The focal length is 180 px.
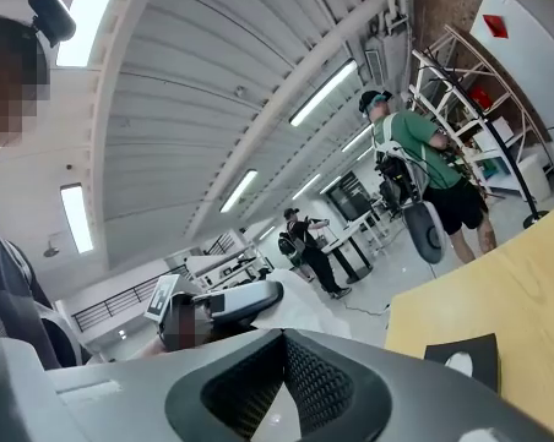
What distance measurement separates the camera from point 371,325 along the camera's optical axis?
1617 millimetres

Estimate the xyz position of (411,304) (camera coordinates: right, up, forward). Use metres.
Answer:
(0.386, -0.235, 0.432)

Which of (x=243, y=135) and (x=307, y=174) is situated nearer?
(x=243, y=135)

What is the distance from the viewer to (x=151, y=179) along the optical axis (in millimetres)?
2227

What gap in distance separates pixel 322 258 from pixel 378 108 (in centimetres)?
231.6

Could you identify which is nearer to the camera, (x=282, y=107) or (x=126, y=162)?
(x=126, y=162)

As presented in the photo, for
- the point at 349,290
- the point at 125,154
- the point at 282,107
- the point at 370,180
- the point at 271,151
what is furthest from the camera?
the point at 370,180

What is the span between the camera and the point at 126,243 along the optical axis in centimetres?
286.2

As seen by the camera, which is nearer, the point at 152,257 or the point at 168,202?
the point at 168,202

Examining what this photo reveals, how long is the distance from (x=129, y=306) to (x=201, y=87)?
804.0 centimetres

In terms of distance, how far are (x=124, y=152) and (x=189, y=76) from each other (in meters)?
1.026

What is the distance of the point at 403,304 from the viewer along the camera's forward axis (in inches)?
18.00

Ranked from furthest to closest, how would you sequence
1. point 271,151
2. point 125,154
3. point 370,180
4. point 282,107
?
point 370,180 → point 271,151 → point 282,107 → point 125,154

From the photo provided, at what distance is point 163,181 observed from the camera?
2426 mm

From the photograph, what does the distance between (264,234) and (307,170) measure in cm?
208.6

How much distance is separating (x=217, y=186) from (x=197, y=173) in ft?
1.792

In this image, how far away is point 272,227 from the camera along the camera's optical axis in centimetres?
487.8

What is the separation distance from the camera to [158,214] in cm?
294.6

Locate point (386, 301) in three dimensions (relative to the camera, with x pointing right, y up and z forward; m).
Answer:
(1.247, -0.907, 1.807)

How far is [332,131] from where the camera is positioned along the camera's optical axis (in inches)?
167.26

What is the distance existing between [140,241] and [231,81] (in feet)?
10.455

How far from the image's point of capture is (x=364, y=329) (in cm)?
161.6

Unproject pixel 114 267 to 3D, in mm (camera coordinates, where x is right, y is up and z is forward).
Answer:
(-3229, -866, 2958)
